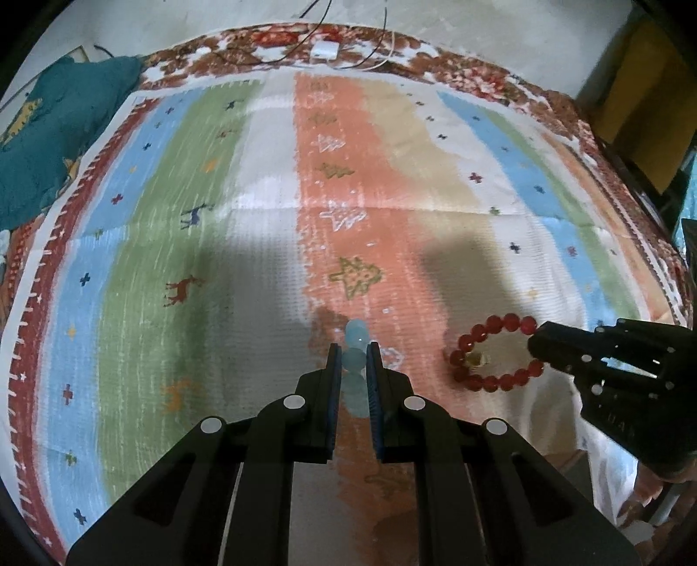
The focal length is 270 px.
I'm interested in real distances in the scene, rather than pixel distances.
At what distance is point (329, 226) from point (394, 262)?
0.219 feet

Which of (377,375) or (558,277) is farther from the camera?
(558,277)

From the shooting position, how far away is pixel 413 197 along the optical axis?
0.908 feet

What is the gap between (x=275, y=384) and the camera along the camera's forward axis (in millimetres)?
165

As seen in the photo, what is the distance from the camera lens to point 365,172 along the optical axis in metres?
0.285

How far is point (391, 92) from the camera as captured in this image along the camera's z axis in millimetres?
428

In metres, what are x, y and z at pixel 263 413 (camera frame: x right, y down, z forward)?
(-0.027, 0.038, 0.072)

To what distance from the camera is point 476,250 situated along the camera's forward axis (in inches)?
10.05

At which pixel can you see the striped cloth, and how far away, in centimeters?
(270, 244), 21.8 centimeters

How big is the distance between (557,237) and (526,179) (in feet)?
0.420

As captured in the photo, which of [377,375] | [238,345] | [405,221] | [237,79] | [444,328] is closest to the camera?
[377,375]

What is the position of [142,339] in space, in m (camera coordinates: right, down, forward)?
(-0.164, 0.040, 0.158)

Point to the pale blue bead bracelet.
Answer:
(355, 353)

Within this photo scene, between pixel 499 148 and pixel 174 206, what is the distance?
51.5 centimetres

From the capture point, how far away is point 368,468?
5.80 inches

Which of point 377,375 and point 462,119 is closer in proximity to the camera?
point 377,375

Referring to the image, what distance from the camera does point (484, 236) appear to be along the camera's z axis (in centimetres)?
26.8

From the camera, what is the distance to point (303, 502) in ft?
0.422

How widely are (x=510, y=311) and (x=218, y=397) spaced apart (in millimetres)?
258
